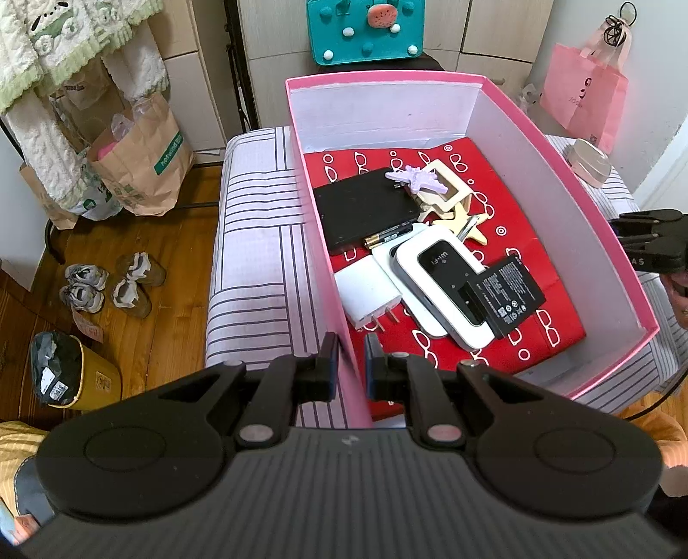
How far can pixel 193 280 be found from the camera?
1.01m

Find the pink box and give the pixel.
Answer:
[344,344]

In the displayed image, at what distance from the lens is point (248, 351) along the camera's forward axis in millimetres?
236

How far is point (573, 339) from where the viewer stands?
8.37 inches

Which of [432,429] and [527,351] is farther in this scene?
[527,351]

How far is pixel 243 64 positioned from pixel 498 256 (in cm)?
97.8

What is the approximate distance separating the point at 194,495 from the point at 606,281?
0.873 ft

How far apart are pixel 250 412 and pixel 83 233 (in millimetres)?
1590

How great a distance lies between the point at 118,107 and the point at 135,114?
15.6 cm

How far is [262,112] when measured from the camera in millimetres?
986

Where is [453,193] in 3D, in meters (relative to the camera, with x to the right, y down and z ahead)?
(0.095, -0.065, 0.273)

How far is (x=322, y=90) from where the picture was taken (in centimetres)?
25.9

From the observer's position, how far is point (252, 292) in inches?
10.27

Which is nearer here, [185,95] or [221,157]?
[185,95]

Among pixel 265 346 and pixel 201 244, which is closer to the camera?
pixel 265 346

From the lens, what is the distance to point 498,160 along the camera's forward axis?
29.5 cm

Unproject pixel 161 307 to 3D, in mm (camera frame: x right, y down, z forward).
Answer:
(-630, 140, 952)

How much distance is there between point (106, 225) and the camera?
44.09 inches
